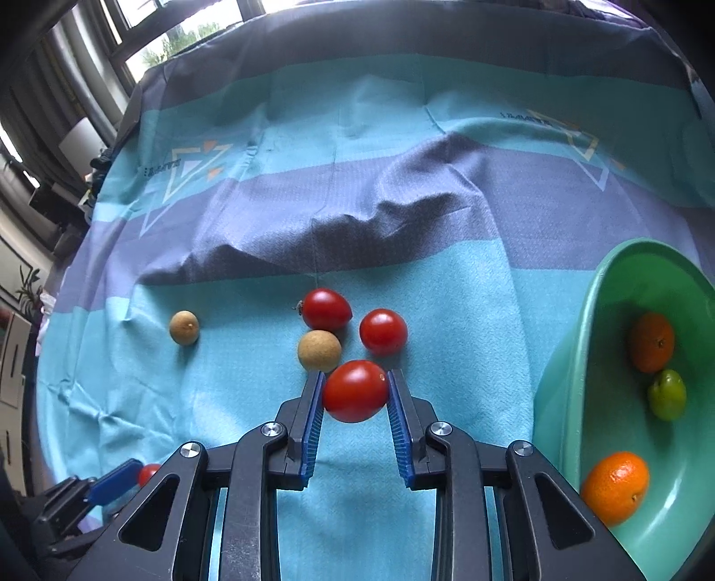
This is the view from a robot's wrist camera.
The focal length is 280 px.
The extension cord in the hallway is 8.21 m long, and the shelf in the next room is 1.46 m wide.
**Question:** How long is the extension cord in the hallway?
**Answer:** 8.21 m

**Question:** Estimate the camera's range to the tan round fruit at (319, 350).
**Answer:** 0.154m

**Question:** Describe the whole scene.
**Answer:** A black gripper with blue pads holds a red tomato-like fruit over a teal and purple-blue striped cloth. Two more red fruits and two tan round ones lie on the cloth, and a green container on the right holds two orange fruits and a yellowish-green one. A window and some furniture are visible in the background, and part of another gripper is at the lower left beside something red.

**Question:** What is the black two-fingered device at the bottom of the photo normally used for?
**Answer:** Gripping and picking up objects

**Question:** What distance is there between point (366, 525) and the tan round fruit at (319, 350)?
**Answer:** 0.106m

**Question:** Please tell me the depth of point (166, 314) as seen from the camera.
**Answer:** 0.202m

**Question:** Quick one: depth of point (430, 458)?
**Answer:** 0.070m

